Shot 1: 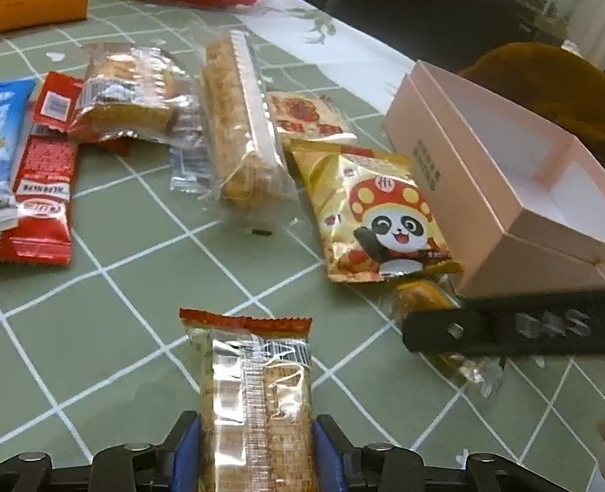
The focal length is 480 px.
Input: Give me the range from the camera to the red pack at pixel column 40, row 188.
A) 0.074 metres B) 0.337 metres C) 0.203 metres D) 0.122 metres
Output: C
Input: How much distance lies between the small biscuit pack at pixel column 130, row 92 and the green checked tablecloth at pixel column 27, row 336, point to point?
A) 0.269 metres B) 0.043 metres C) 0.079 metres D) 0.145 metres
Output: D
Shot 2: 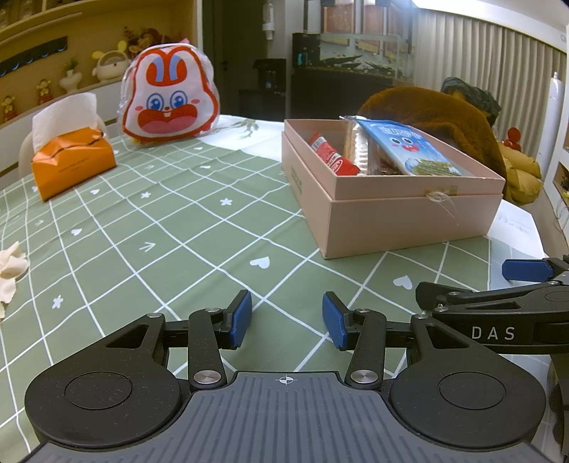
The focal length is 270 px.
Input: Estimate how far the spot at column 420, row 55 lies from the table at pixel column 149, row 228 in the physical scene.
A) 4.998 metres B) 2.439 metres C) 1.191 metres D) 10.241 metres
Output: A
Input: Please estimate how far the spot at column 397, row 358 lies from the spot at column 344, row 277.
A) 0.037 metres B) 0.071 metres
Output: B
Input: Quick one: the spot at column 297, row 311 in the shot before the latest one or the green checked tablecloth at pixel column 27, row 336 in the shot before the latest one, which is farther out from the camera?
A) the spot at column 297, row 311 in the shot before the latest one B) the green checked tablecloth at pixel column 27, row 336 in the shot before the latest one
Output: A
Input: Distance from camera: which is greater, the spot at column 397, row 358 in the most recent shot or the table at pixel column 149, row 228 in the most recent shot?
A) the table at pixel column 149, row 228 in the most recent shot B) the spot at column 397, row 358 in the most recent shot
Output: A
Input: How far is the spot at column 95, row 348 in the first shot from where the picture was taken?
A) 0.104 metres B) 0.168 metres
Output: B
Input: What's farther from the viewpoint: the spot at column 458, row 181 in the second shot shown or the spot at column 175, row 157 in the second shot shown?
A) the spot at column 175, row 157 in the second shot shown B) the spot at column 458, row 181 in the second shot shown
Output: A
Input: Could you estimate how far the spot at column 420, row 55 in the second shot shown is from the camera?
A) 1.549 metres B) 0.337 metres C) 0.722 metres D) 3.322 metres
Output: D
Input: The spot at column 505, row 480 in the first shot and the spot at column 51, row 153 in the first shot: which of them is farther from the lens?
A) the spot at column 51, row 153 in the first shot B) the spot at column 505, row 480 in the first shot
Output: A
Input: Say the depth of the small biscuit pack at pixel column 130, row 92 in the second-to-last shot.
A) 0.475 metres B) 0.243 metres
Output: B
